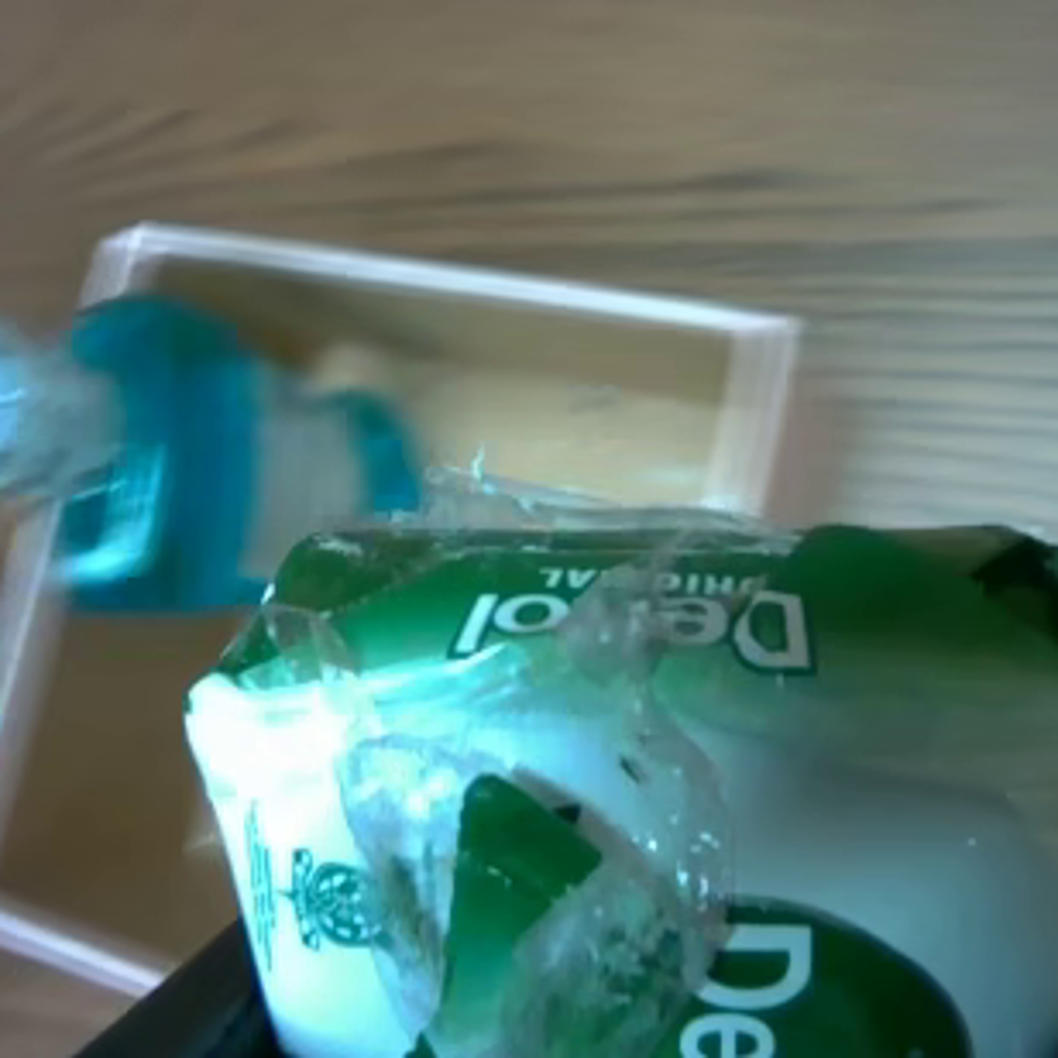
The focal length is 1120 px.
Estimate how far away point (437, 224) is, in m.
0.40
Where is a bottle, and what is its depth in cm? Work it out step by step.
Pixel: (190, 455)
Endpoints: (132, 295), (187, 610)
Span in pixels = √((187 - 132)² + (610 - 295)²) = 320 px
True span ≈ 7.8 cm
Distance from the camera = focal length · true span / span in pixels = 1120 · 7.8 / 320 = 27.3 cm
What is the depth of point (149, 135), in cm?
43.7
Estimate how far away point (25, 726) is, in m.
0.41
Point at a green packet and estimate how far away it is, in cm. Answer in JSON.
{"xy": [887, 678], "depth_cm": 6.2}
